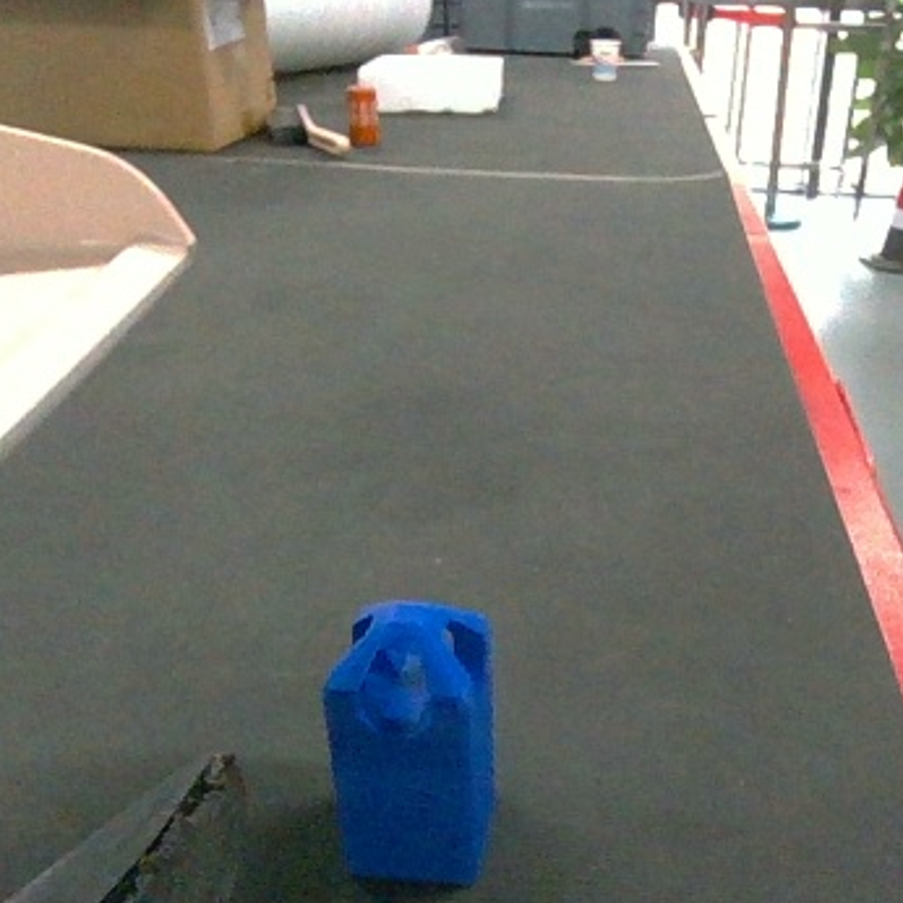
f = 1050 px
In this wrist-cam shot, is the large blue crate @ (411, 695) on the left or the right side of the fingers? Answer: left
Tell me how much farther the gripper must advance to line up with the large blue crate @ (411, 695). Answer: approximately 0.171m
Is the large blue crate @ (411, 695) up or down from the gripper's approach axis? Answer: down
